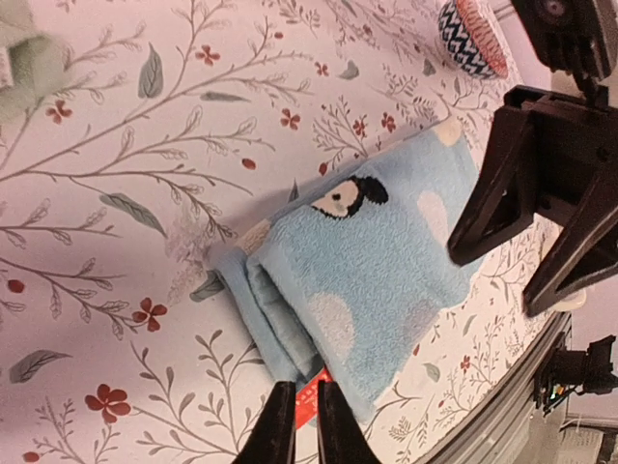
the point at (60, 262) vs the point at (453, 207), which is further away
The point at (453, 207) is the more distant one.
What's the distance to the point at (247, 66) from the camera position?
17.8 cm.
Range to the point at (424, 320)?
About 21.3 cm.
Range to the point at (238, 81)?
17.3 cm or so.
Relative to the camera, is the point at (174, 184) farther off than the point at (71, 171)? Answer yes or no.
Yes
